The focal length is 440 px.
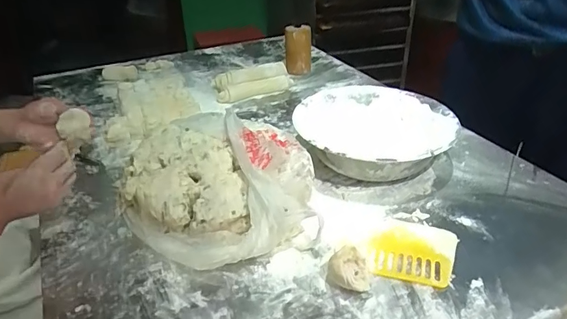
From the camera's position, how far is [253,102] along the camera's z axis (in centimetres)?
108.8

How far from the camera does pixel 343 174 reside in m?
0.749

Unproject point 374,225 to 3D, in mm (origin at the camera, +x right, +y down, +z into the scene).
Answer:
(135, 99, 648)

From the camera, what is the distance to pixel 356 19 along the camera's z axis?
75.42 inches

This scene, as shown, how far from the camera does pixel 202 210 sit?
0.625 m

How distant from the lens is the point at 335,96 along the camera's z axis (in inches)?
35.31

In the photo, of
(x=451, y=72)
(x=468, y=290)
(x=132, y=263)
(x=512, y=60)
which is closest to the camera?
(x=468, y=290)

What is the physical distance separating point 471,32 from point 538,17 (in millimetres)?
149

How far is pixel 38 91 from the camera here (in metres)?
1.244

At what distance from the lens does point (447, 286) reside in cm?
54.9

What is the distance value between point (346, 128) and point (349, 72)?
0.326 m

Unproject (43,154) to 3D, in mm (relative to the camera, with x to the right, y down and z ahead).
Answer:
(-336, -7, 613)

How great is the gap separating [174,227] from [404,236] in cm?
33.2

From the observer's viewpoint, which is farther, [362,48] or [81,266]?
[362,48]

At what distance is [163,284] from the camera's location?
0.562m

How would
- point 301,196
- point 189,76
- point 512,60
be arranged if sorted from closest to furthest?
point 301,196 < point 512,60 < point 189,76

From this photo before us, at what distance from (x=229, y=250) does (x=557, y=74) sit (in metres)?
0.735

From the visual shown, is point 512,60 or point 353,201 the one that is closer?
point 353,201

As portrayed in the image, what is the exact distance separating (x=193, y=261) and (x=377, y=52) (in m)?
1.655

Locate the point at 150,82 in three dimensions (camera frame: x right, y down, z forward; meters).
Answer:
(-0.362, -0.211, 1.191)

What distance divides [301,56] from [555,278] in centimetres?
80.2

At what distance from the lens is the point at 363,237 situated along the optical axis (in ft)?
2.041

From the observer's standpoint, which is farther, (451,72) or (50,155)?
(451,72)
